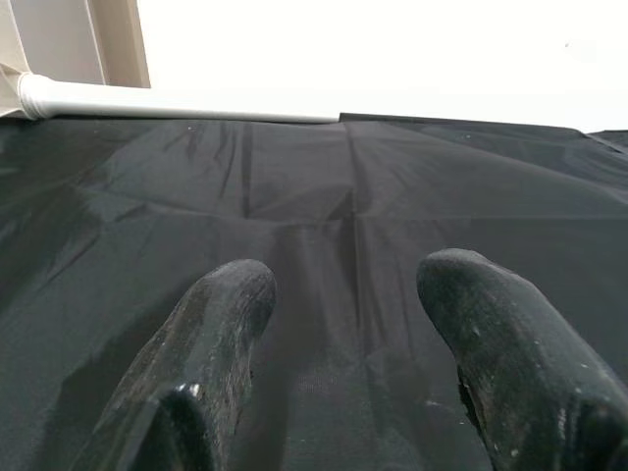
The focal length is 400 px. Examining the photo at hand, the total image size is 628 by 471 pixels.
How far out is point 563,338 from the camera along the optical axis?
6.2 cm

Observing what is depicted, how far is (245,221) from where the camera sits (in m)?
0.303

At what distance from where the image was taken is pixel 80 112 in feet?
1.555

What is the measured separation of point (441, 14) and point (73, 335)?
1.542ft

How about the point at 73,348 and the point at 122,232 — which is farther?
the point at 122,232

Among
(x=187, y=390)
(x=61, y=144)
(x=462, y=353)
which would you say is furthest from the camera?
(x=61, y=144)

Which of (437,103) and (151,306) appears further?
(437,103)

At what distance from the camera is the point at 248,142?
1.419 ft

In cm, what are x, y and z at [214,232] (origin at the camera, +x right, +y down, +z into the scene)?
(-7.2, 0.1, 28.8)

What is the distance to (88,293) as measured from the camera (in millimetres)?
230

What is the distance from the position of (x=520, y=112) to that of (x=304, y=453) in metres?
0.480

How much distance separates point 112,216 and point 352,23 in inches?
13.27

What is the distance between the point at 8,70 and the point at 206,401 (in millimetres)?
544

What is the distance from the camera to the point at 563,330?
64 mm

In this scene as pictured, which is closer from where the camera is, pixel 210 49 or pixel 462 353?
pixel 462 353

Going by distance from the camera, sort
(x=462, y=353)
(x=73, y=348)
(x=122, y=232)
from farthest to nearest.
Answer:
(x=122, y=232) → (x=73, y=348) → (x=462, y=353)

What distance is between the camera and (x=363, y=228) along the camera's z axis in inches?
11.97

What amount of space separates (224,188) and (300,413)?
21.4cm

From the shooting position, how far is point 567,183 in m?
0.390

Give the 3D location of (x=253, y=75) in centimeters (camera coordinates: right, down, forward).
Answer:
(-7.3, -18.7, 47.5)

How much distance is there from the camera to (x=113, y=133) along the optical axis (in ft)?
1.409

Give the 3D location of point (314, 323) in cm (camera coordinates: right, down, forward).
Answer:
(0.0, 5.2, 22.3)

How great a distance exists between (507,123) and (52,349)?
51.9 centimetres
